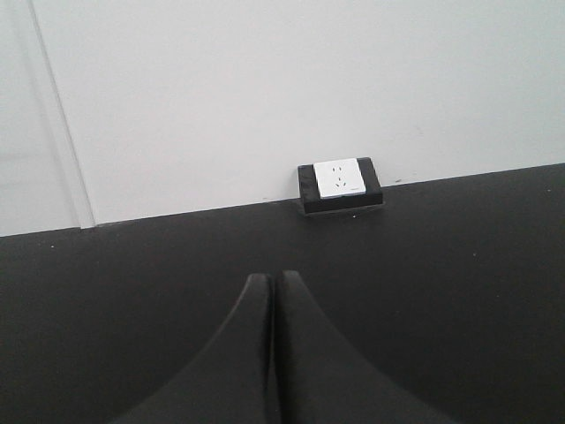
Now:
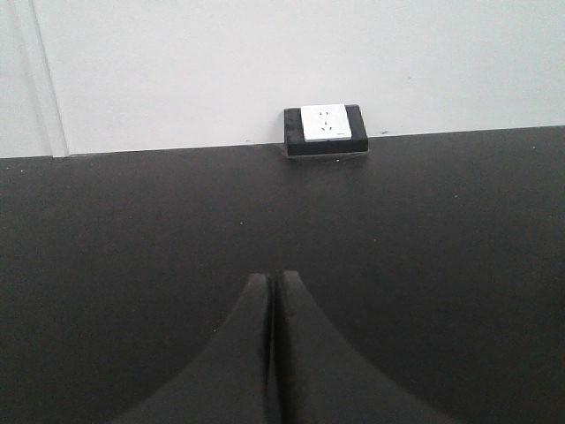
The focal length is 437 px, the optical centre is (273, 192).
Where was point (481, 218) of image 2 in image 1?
[500, 278]
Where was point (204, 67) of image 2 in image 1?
[219, 134]
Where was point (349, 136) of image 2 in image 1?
[363, 190]
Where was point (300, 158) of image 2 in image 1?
[317, 215]
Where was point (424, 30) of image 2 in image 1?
[428, 83]
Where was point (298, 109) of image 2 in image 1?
[312, 166]
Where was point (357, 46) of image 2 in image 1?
[364, 102]
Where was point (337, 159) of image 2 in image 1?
[353, 215]
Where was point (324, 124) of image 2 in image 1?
[338, 180]
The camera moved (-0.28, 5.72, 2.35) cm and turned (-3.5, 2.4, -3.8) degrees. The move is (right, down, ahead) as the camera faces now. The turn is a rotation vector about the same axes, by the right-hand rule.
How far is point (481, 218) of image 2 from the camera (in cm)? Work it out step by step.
Match in image 1: (500, 278)
Lens distortion: small
Corrected for the turn = (500, 278) rotated by (3.5, -2.4, 3.8) degrees = (470, 263)
Shift in y = 263 - 218 = 45 px
Pixels from centre = 263 - 192 = 71 px
Depth = (focal length · move down - pixels from centre · move ahead) / shift = (437 · 5.72 - 71 · 2.35) / 45 = (2499.64 - 166.85) / 45 = 2332.79 / 45 = 51.8 cm
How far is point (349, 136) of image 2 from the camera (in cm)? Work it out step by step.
Match in image 1: (363, 190)
Lens distortion: small
Corrected for the turn = (363, 190) rotated by (3.5, -2.4, 3.8) degrees = (345, 169)
Shift in y = 169 - 136 = 33 px
Pixels from centre = 169 - 192 = -23 px
Depth = (focal length · move down - pixels from centre · move ahead) / shift = (437 · 5.72 - (-23) · 2.35) / 33 = (2499.64 - (-54.05)) / 33 = 2553.69 / 33 = 77.4 cm
